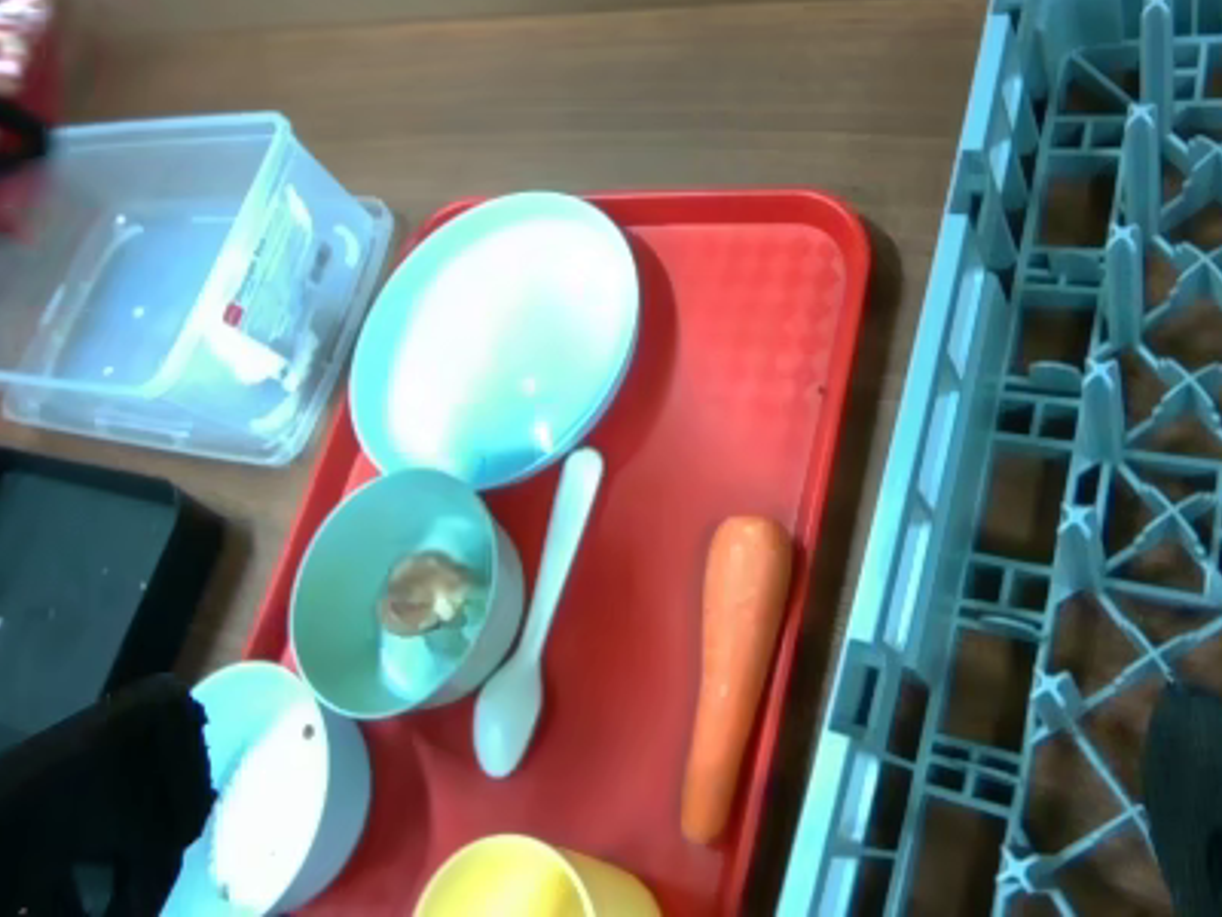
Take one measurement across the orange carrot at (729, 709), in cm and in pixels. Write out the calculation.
Real span ≈ 12.8 cm
Edges: (710, 841), (757, 517)
Apparent span = √((757 - 710)² + (841 - 517)²) = 327 px
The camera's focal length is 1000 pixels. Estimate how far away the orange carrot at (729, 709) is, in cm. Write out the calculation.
Depth = focal length × real span / apparent span = 1000 × 12.8 / 327 = 39.1 cm
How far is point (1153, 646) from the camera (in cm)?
35.4
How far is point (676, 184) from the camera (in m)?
0.562
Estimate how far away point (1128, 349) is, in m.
0.404
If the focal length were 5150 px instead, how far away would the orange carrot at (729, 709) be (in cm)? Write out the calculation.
Depth = focal length × real span / apparent span = 5150 × 12.8 / 327 = 201.6 cm
